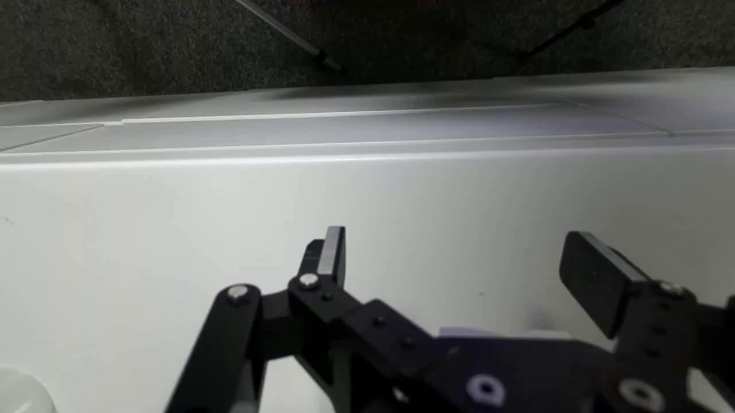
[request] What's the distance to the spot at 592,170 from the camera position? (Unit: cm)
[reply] 26.3 cm
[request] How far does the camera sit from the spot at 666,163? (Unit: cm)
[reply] 25.7 cm
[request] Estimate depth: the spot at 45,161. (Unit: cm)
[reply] 30.9 cm
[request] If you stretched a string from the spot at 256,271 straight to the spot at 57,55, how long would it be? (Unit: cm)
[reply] 131.6 cm
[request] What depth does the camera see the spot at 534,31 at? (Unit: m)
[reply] 1.033 m
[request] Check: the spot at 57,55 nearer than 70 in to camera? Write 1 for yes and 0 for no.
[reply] 1
